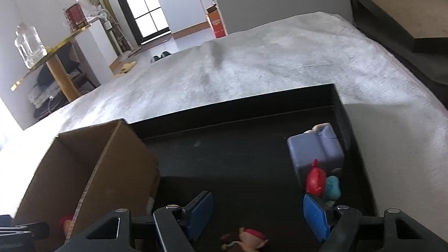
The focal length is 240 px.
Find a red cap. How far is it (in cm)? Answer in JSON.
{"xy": [250, 231], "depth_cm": 17.5}
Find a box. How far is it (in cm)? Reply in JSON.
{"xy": [68, 181], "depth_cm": 24.5}
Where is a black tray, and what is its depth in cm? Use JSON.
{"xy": [229, 148], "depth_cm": 27.8}
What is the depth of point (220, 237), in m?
0.20
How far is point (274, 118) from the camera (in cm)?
29.4
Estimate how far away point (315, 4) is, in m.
1.32
